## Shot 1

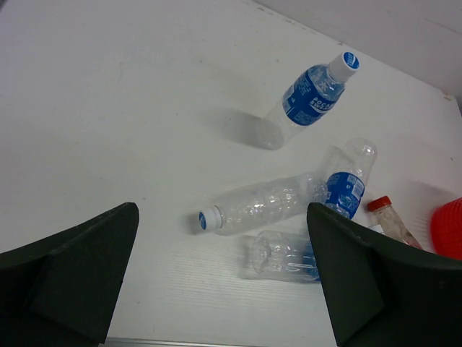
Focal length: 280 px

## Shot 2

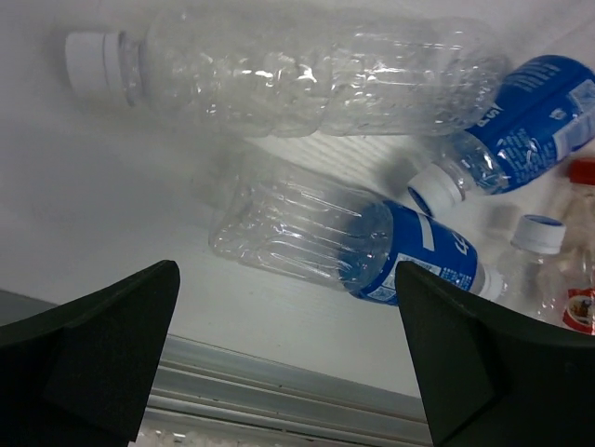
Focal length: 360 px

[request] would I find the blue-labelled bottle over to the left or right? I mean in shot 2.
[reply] Right.
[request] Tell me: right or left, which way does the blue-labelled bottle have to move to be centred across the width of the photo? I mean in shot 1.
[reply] Left.
